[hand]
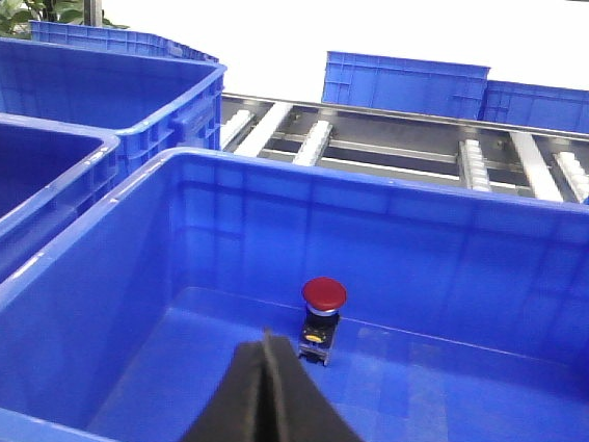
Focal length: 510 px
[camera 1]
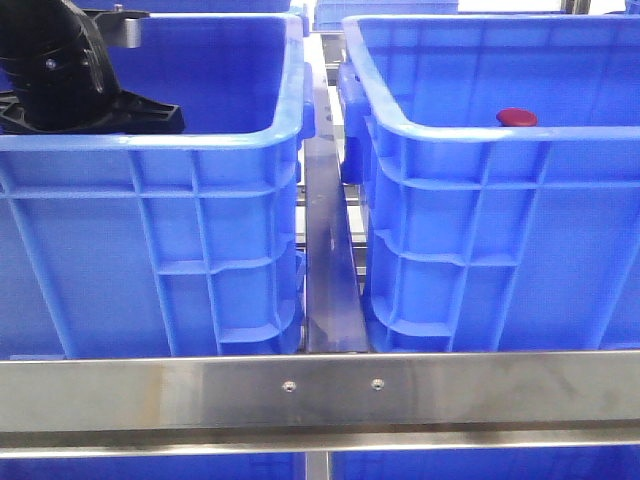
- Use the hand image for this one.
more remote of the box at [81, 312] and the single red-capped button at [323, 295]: The single red-capped button.
